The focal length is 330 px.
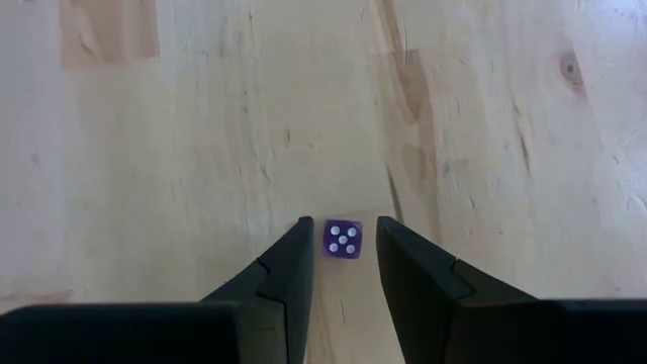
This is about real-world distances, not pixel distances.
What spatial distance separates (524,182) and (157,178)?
0.148m

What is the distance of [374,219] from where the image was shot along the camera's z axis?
0.130m

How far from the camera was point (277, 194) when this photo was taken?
0.132 metres

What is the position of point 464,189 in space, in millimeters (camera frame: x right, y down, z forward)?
(56, 4, 131)

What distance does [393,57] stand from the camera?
140 mm

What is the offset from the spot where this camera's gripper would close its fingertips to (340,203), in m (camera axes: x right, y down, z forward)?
(-0.003, -0.009, 0.022)

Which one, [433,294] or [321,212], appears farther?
[321,212]

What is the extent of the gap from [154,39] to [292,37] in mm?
61

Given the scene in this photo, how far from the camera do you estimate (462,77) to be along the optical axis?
0.138m

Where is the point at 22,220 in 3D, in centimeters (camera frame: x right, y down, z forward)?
(-12.2, 1.7, 13.3)

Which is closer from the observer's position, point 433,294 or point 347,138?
point 433,294

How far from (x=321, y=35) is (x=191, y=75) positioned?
0.059 meters

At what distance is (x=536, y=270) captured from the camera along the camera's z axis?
4.93 inches

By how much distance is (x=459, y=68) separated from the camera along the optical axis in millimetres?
138

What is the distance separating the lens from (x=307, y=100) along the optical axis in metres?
0.138

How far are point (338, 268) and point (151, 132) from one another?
0.095 metres

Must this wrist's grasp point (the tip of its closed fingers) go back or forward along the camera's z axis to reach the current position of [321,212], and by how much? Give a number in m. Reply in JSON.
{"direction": "forward", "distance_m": 0.022}

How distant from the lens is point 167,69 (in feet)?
0.465

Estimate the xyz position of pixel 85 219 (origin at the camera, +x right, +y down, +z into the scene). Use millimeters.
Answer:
(-96, 16, 133)

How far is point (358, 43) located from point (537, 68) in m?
0.076

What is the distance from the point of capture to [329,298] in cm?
12.6

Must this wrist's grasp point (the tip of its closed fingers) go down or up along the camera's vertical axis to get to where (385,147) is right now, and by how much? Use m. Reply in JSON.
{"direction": "up", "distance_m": 0.032}

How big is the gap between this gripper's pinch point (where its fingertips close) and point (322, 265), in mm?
26

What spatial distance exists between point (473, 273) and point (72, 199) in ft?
0.491
